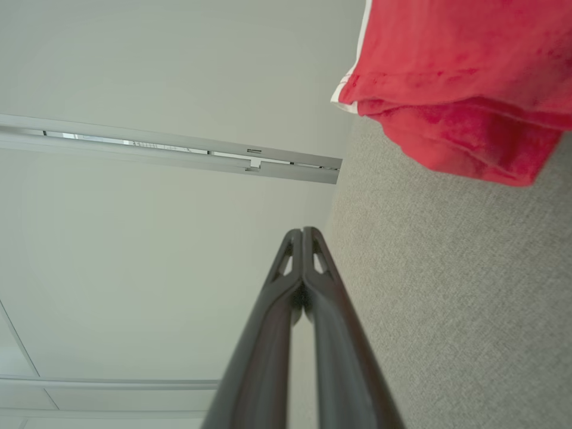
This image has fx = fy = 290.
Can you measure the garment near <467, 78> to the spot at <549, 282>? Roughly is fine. Approximately 100 millimeters.
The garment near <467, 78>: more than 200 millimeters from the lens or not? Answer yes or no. no
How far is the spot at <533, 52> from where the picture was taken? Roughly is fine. About 68 millimeters.
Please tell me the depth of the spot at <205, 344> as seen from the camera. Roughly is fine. That's 1073 millimeters.
